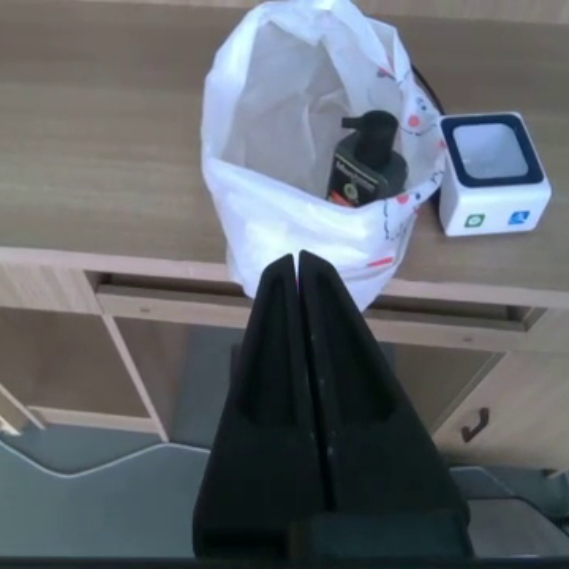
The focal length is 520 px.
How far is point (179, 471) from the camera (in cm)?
112.0
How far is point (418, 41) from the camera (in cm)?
75.1
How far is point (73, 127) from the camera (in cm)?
62.2
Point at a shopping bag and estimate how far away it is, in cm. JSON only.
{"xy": [258, 199], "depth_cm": 44.1}
